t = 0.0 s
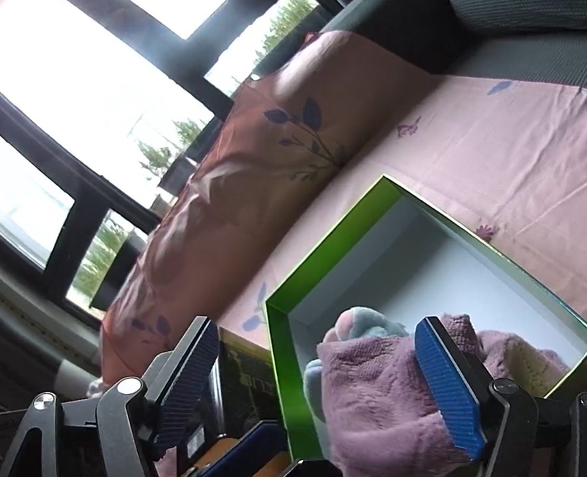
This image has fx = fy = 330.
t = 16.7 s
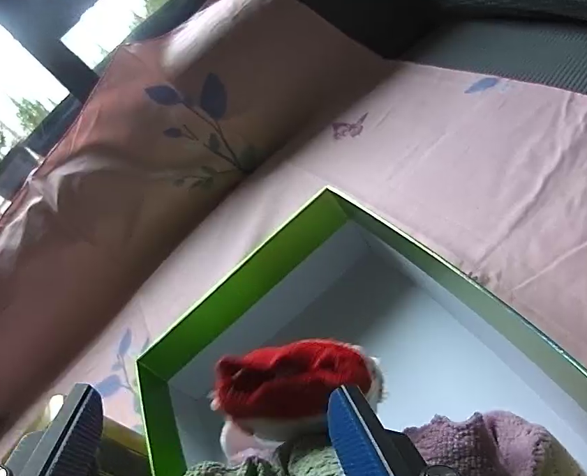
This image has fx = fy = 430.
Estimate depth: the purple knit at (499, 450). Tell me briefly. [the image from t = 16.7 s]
12.7 centimetres.
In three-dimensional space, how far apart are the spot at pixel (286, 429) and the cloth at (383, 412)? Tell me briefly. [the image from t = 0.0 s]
About 10.0 centimetres.
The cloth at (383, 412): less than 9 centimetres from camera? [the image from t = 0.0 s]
No.
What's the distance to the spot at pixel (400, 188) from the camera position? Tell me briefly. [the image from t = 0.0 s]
30.3 centimetres, roughly.
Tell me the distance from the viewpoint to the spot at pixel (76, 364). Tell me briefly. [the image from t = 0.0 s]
Maybe 123.5 centimetres.
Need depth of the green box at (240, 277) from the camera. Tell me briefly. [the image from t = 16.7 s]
31.2 centimetres or so.
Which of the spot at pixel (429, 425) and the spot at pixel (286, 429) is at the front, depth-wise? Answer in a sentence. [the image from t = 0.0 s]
That's the spot at pixel (429, 425).
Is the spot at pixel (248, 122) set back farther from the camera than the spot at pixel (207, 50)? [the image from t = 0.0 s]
No.
